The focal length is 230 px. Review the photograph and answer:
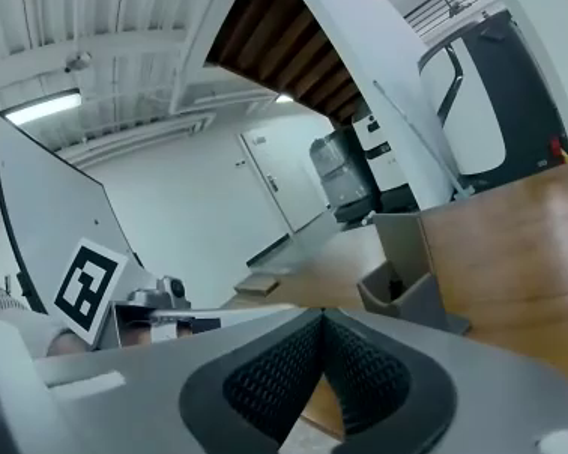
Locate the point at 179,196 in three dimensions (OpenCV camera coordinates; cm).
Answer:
(-147.8, -40.1, 312.7)

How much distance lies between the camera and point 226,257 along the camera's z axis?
10.871 feet

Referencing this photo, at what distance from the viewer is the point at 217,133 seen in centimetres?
348.7

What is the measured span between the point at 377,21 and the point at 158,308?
239.0 centimetres

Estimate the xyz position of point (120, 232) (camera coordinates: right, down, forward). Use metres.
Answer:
(-1.173, 0.067, 1.521)

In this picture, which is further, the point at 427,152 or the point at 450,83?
the point at 427,152

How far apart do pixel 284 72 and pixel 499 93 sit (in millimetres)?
2294

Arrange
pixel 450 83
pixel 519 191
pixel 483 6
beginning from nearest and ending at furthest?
pixel 519 191 < pixel 450 83 < pixel 483 6

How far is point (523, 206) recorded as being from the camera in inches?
11.40

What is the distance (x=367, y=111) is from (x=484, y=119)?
104.5 centimetres

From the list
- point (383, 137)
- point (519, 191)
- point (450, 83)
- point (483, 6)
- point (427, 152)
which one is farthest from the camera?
point (483, 6)

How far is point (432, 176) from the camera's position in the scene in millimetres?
1144

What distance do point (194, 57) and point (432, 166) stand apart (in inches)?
91.69

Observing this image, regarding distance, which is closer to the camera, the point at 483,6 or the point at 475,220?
the point at 475,220

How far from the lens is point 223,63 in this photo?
6.909 feet

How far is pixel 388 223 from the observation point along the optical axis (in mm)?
235

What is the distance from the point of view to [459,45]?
2.385 ft

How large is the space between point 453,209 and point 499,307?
0.367 metres

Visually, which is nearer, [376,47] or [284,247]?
[376,47]

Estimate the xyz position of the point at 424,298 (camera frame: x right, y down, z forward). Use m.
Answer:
(0.131, 0.073, 0.191)

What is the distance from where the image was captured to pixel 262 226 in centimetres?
364.5

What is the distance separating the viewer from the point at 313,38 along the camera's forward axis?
181.1cm

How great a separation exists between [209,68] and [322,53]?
1.256 m
